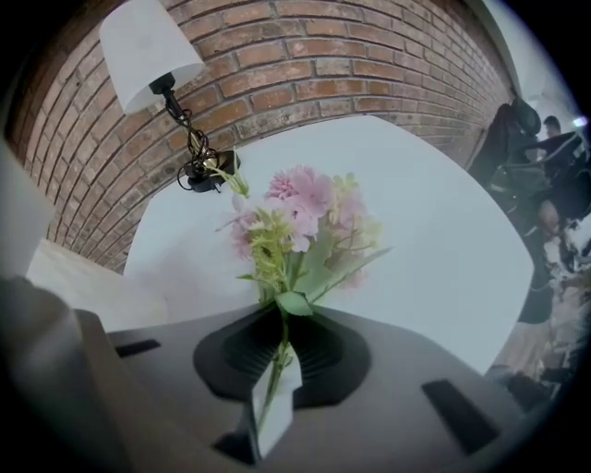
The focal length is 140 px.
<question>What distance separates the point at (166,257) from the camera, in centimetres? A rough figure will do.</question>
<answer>The depth is 20 cm.</answer>
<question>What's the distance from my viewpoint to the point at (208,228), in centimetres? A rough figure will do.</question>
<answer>The camera is 21 cm from the point at (208,228).</answer>
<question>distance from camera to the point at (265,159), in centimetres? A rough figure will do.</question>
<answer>It's about 28 cm away.</answer>
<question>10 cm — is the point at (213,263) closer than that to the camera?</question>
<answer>No</answer>
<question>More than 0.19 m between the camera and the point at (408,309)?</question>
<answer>No</answer>
